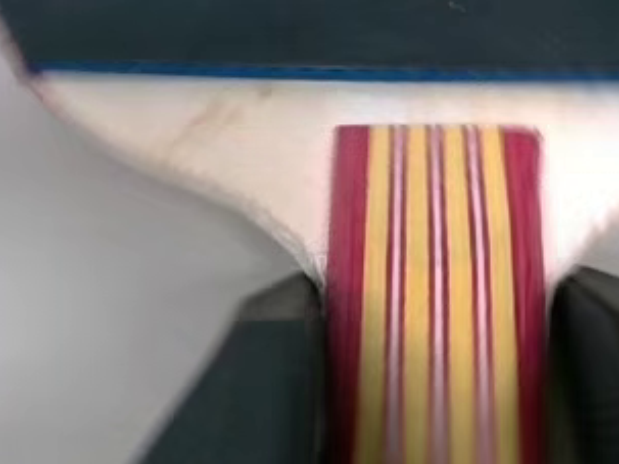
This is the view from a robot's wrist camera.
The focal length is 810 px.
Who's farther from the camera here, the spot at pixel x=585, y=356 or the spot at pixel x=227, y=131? spot at pixel x=227, y=131
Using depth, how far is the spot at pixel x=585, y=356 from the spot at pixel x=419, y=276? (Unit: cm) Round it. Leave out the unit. 2
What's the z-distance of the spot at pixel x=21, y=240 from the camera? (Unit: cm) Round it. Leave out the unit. 12
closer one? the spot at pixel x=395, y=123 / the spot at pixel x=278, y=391 spot at pixel x=278, y=391
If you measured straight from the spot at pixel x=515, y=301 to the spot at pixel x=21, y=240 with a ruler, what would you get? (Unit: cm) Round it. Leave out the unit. 7
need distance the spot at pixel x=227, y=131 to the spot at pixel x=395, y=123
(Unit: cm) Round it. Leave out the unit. 2
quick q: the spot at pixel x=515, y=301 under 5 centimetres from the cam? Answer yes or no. no
